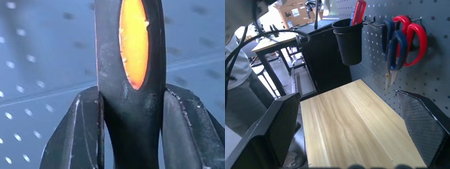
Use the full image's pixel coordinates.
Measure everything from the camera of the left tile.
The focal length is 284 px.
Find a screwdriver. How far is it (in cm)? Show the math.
Position in the image: (129, 62)
Endpoints: (97, 84), (165, 82)
Size in the image = sqrt((165 - 97)^2 + (84 - 82)^2) = 68 px
Actual size ≈ 2.2 cm
Depth = focal length * actual size / size in the image = 284 * 2.2 / 68 = 9.2 cm
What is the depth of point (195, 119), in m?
0.08
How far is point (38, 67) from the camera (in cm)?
25.9
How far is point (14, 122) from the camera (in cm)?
28.9
